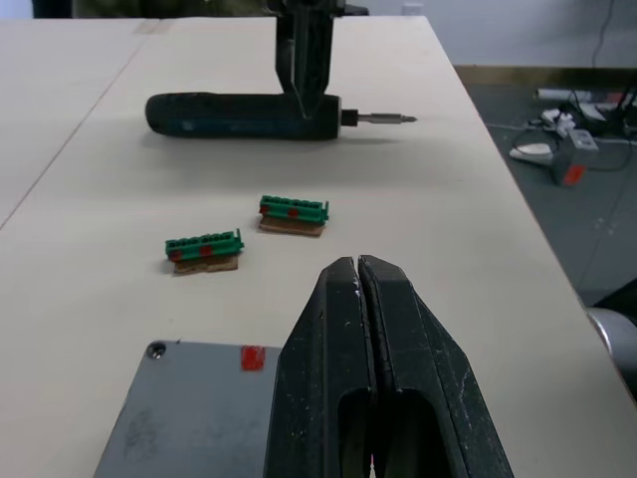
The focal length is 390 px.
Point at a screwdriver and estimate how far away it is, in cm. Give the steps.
Pixel: (186, 115)
Opposite edges: (145, 114), (416, 119)
Size in pixels = √((416 − 145)² + (119 − 114)²) = 271 px
Actual size ≈ 25.2 cm
Distance = focal length × actual size / size in pixels = 390 × 25.2 / 271 = 36.3 cm
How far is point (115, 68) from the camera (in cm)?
48.0
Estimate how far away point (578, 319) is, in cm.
22.8
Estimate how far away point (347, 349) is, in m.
0.063
